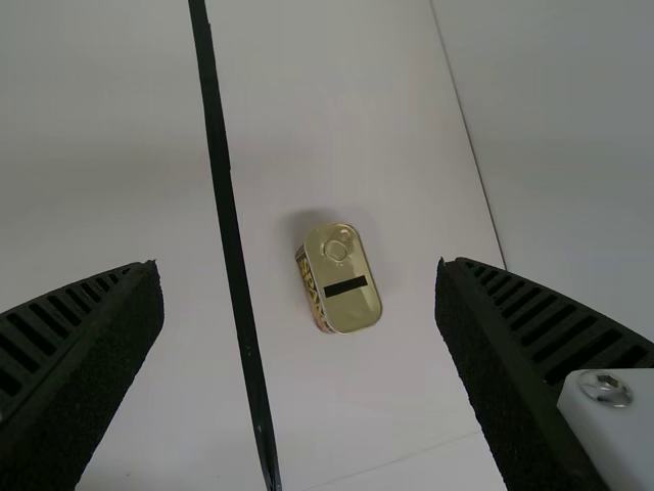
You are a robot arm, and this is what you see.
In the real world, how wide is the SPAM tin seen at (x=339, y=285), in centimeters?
About 6.3cm.
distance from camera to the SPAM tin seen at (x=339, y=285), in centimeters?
About 36.6cm.
